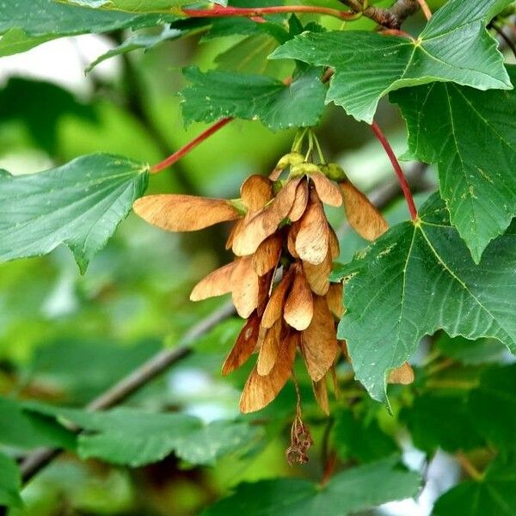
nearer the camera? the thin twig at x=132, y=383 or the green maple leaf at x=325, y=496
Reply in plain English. Between the thin twig at x=132, y=383 and the green maple leaf at x=325, y=496, the one more in the foreground is the green maple leaf.
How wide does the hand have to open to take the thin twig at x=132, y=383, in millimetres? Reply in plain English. The thin twig at x=132, y=383 is approximately 8 mm in width.
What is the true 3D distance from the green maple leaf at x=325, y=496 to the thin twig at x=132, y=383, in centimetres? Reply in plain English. The Euclidean distance from the green maple leaf at x=325, y=496 to the thin twig at x=132, y=383 measures 14.6 cm.
